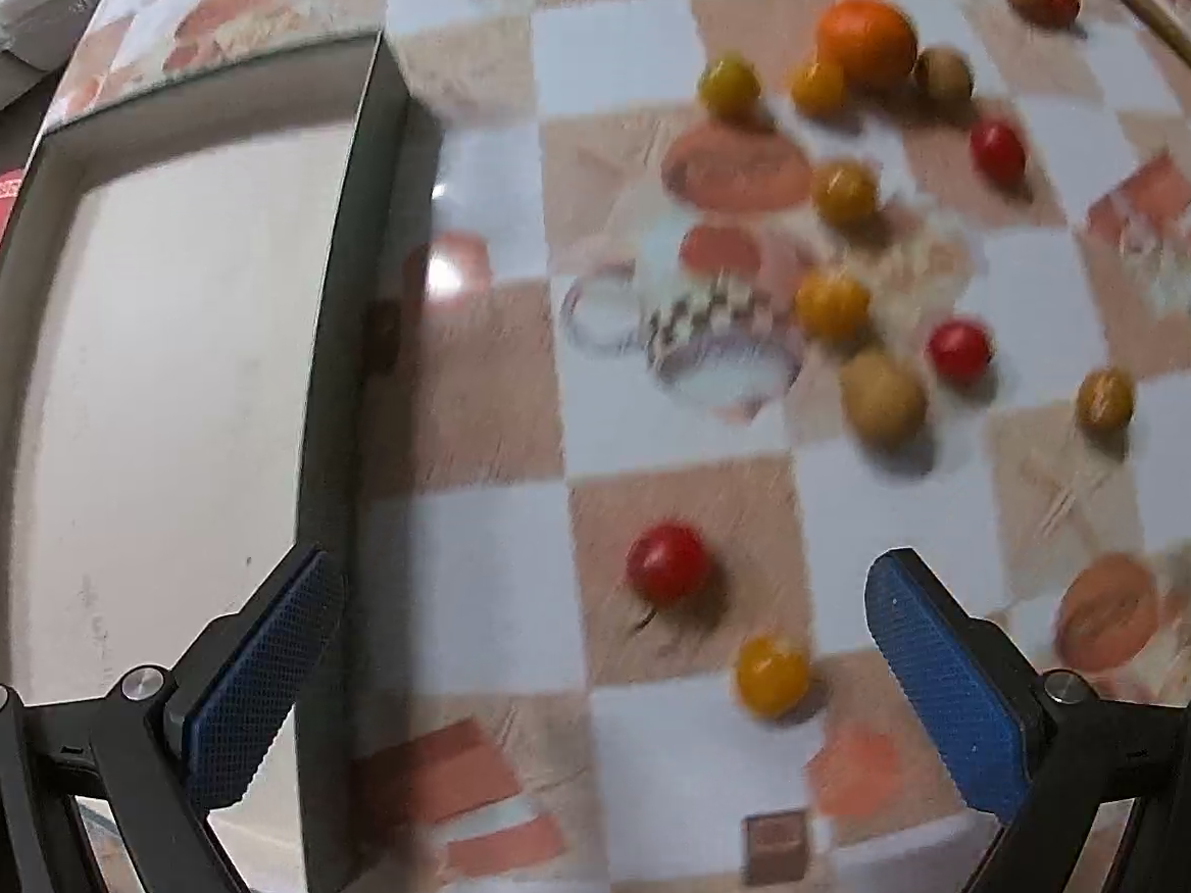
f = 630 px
[request] If y counts upward from the bottom of the image, does min(y of the yellow-orange tomato seen at (773,668), y of the brown fruit seen at (886,401)) equal the y of the yellow-orange tomato seen at (773,668)?
[reply] Yes
[request] If a caption for this image read 'the red tomato seen at (671,562) is on the right, the brown fruit seen at (886,401) is on the left', would the caption contain an error?
[reply] Yes
[request] As a shutter curtain closes across the frame starting from the right, which is hidden last, the brown fruit seen at (886,401) or the red tomato seen at (671,562)?
[reply] The red tomato
